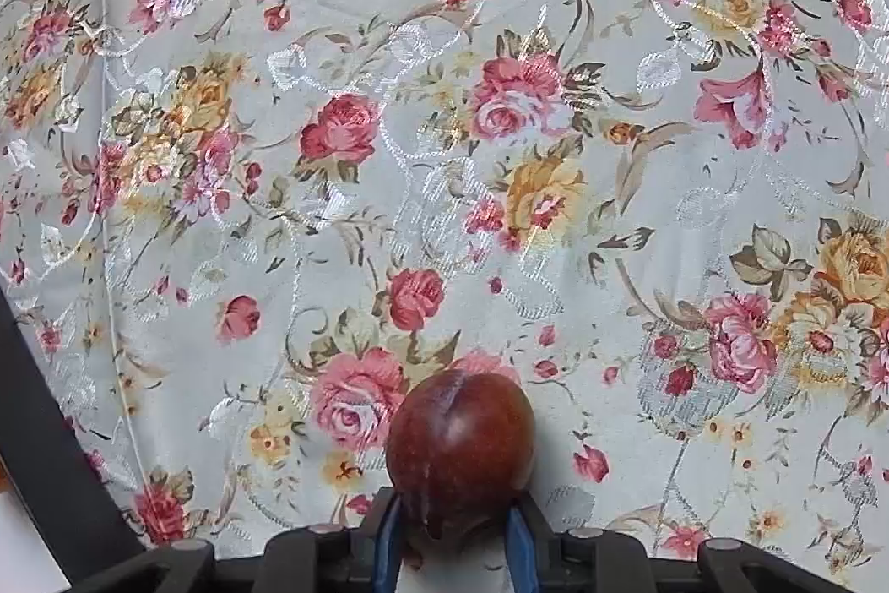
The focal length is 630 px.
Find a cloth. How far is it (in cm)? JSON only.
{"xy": [609, 176], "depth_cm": 15.9}
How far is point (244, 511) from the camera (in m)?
0.169
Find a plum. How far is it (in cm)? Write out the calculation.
Position in the image: (462, 442)
Endpoints: (392, 483), (533, 412)
Size in pixels = √((533 − 392)² + (483 − 412)²) = 158 px
Actual size ≈ 3.2 cm
Distance from the camera = focal length × actual size / size in pixels = 630 × 3.2 / 158 = 12.8 cm
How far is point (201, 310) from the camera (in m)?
0.176
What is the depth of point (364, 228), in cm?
16.8
